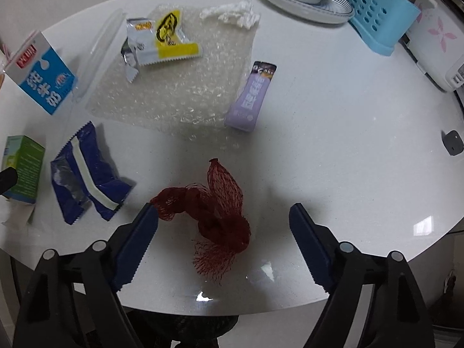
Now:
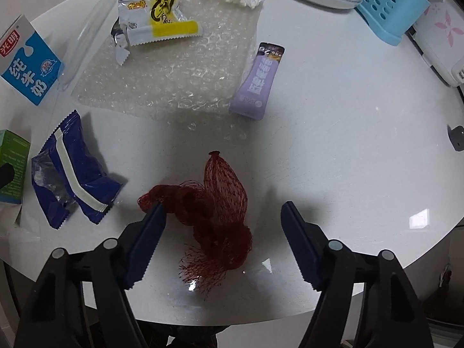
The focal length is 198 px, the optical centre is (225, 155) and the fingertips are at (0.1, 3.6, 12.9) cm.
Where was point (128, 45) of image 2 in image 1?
[136, 64]
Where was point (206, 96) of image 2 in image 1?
[205, 111]
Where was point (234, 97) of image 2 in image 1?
[229, 113]
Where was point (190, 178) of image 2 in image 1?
[194, 181]
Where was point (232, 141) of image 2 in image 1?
[227, 150]
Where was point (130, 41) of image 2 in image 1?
[138, 60]
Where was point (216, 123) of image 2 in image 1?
[213, 135]
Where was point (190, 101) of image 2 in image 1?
[191, 115]
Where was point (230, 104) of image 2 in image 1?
[225, 118]
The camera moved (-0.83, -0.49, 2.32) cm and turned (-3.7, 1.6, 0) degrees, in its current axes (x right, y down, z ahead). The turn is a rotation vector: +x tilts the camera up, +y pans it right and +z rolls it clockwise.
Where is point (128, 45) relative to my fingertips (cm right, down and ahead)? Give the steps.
In image 1: (136, 64)
Lens distortion: too large to triangulate
Estimated depth ≈ 14.8 cm
Right of the camera ≈ -9.1 cm
Down from the camera ≈ -10.3 cm
Offset = (right, down, depth) - fingertips = (-9.1, -10.3, 14.8) - (0.1, 3.6, 12.9) = (-9.2, -13.9, 1.9) cm
Between the fingers? no
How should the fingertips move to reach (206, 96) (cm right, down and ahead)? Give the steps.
In image 1: (205, 111)
Lens distortion: small
With the camera's turn undone = (205, 111) rotated by (3.7, -1.6, 0) degrees = (199, 97)
Parallax in x = 199 - 206 = -7 px, too small to triangulate
Estimated depth ≈ 16.2 cm
Right of the camera ≈ -1.6 cm
Down from the camera ≈ -5.0 cm
Offset = (right, down, depth) - fingertips = (-1.6, -5.0, 16.2) - (0.1, 3.6, 12.9) = (-1.7, -8.6, 3.3) cm
Between the fingers? no
